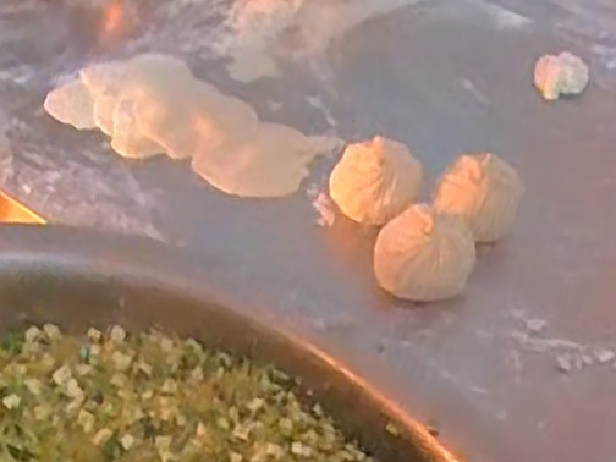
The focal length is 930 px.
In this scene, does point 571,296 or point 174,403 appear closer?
point 174,403

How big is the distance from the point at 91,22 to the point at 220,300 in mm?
618

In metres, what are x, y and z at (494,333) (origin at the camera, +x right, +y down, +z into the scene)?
(0.131, 0.072, 0.670)

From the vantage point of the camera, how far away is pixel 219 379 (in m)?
0.62

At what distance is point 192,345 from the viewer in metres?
0.64

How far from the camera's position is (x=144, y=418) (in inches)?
22.99

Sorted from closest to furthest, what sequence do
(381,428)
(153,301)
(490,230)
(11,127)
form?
(381,428)
(153,301)
(490,230)
(11,127)

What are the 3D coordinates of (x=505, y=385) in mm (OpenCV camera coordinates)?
(132, 104, 637)

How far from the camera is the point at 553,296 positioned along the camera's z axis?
69.7 centimetres

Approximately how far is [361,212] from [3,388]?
311 mm

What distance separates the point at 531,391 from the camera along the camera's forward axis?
2.074 feet

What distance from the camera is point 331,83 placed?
94.6 centimetres

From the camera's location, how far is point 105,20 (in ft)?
3.73

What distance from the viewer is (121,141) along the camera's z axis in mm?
843

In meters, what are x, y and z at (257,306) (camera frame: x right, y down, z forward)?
(-0.034, 0.050, 0.625)

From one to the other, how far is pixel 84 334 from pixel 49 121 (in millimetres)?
280

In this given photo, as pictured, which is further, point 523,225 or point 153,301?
point 523,225

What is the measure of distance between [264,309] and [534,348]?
0.19m

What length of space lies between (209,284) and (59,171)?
24.6 centimetres

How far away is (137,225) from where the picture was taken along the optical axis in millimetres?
753

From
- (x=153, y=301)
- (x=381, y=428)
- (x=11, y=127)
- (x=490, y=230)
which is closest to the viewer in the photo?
(x=381, y=428)

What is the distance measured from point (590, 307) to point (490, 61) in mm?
433

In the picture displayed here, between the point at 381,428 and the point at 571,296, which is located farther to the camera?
the point at 571,296
